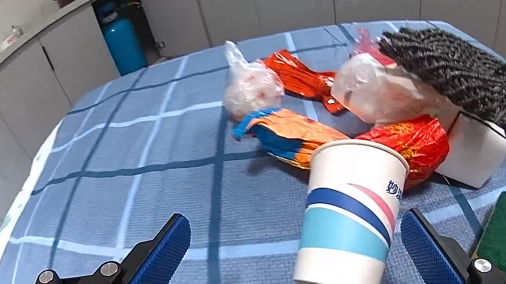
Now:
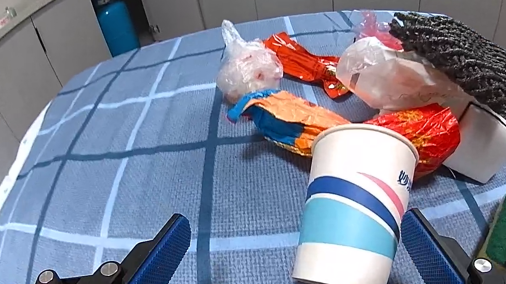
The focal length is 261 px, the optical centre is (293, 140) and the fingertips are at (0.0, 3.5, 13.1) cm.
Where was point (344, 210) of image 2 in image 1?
[338, 219]
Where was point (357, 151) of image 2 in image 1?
[349, 165]
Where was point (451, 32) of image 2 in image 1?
[440, 45]
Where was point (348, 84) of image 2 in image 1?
[343, 101]
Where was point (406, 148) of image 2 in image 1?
[395, 160]
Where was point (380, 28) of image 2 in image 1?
[373, 44]
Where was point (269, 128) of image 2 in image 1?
[271, 144]
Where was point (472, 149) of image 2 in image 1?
[463, 156]
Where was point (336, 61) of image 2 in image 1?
[334, 77]
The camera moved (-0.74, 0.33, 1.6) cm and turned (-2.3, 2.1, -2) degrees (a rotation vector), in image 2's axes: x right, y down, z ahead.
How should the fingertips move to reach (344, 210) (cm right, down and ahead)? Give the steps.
Same point in image 1: (338, 219)
Lens distortion: small
With the camera's turn undone = (338, 219) rotated by (2.3, -2.1, 2) degrees = (325, 209)
Shift in x = 325 - 344 = -19 px
Pixels from centre = 325 - 293 = 32 px
Depth = (focal length * move right - pixels from centre * move ahead) / shift = (261 * (-0.74) - 32 * 1.6) / (-19) = (-193.14 - 51.2) / (-19) = -244.34 / (-19) = 12.9 cm
Right of the camera: about 2.7 cm
Down from the camera: about 3.6 cm
From the fingertips = (right, down, depth) - fingertips = (2.7, 3.6, 12.9) - (0.0, 3.5, 13.1) = (2.7, 0.1, -0.2) cm
Between the fingers? maybe
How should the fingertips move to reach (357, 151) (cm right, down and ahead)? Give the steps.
Same point in image 1: (349, 165)
Lens distortion: small
With the camera's turn undone = (349, 165) rotated by (2.3, -2.1, 2) degrees = (338, 156)
Shift in x = 338 - 357 = -19 px
Pixels from centre = 338 - 293 = 45 px
Depth = (focal length * move right - pixels from centre * move ahead) / shift = (261 * (-0.74) - 45 * 1.6) / (-19) = (-193.14 - 72) / (-19) = -265.14 / (-19) = 14.0 cm
Right of the camera = (x - centre x) * depth / focal length = (357 - 293) * 14.0 / 261 = 3.4 cm
Down from the camera = (y - centre y) * depth / focal length = (151 - 140) * 14.0 / 261 = 0.6 cm
From the fingertips = (right, down, depth) - fingertips = (3.4, 0.6, 14.0) - (0.0, 3.5, 13.1) = (3.4, -2.9, 0.9) cm
Between the fingers? no
